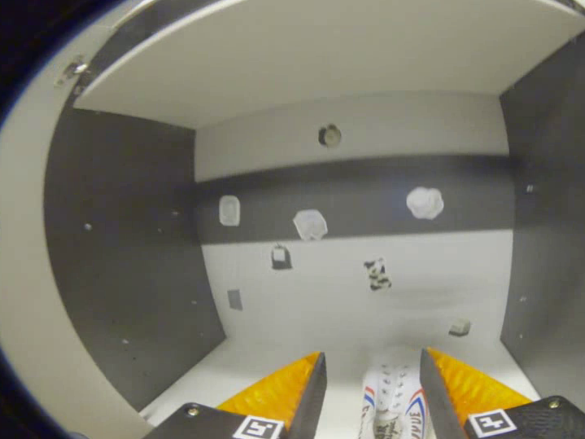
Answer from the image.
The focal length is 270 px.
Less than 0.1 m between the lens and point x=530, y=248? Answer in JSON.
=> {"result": false}
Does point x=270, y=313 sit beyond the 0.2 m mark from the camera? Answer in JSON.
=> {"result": true}
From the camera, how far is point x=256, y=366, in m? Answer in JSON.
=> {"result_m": 0.336}
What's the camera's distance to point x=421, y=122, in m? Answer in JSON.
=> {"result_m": 0.283}
